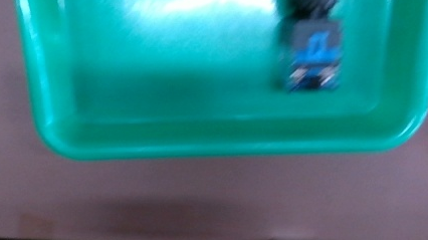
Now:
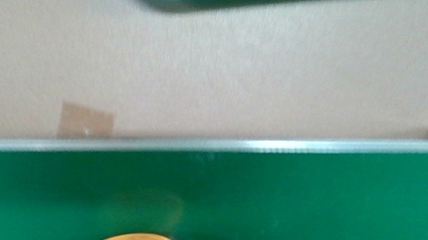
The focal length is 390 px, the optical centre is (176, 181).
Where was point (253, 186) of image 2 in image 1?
out of view
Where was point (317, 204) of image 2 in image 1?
out of view
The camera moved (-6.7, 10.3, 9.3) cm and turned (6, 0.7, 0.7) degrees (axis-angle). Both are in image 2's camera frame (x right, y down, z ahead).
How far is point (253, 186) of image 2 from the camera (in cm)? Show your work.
In image 1: out of view, so can't triangulate
Depth ≈ 14.8 cm
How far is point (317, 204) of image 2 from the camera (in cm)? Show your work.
In image 1: out of view, so can't triangulate
Depth ≈ 14.9 cm
